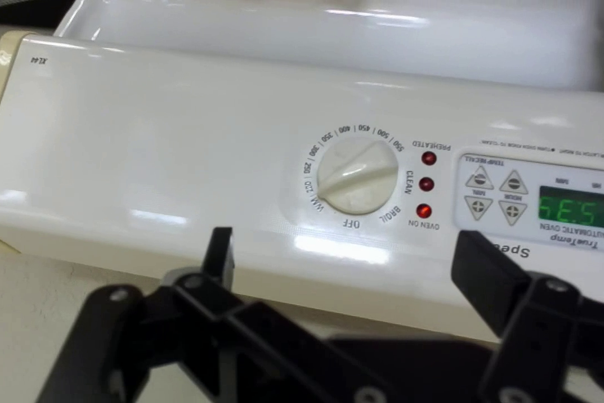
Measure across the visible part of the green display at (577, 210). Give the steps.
Physical size ≈ 2.1 cm
Opposite edges: (575, 224), (580, 190)
Size in pixels = √((580 - 575)² + (224 - 190)²) = 34 px
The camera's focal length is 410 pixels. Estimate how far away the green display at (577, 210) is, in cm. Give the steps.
Depth = focal length × physical size / size in pixels = 410 × 2.1 / 34 = 25.3 cm
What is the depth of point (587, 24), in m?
0.352
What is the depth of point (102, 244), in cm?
29.1
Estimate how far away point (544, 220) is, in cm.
25.3
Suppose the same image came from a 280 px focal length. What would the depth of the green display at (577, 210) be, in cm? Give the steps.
Depth = focal length × physical size / size in pixels = 280 × 2.1 / 34 = 17.3 cm
